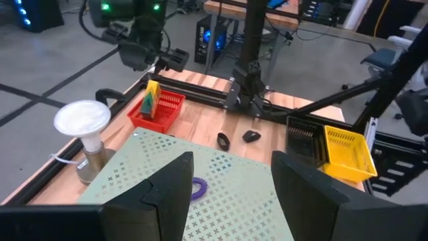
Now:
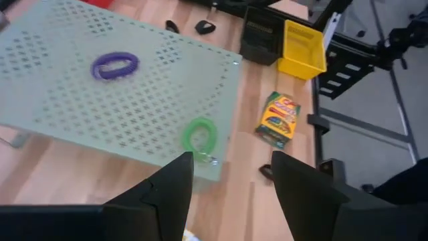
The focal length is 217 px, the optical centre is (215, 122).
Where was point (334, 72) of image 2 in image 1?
[385, 169]
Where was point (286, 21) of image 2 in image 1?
[325, 127]
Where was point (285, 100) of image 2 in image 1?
hidden
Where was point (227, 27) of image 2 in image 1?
[270, 132]
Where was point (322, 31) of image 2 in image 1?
[363, 133]
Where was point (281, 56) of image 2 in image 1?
[327, 162]
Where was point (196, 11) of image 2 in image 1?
[242, 121]
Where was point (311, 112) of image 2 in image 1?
hidden
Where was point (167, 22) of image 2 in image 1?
[218, 134]
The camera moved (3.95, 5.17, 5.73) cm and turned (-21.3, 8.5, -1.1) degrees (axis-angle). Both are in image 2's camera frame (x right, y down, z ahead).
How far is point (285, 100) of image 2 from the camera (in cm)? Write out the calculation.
Match in image 1: hidden, so can't triangulate
Estimated depth ≈ 48.9 cm
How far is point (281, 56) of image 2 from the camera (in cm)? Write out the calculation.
Match in image 1: (327, 162)
Lens distortion: small
Without the rotation = (327, 162) rotated by (21.3, -8.5, 1.1) degrees = (289, 82)
Shift in y = 82 - 56 = 26 px
Pixels from centre = 82 - 122 = -40 px
Depth = (focal length × move down - pixels from centre × move ahead) / shift = (217 × 5.17 - (-40) × 5.73) / 26 = (1121.89 - (-229.2)) / 26 = 1351.09 / 26 = 52.0 cm
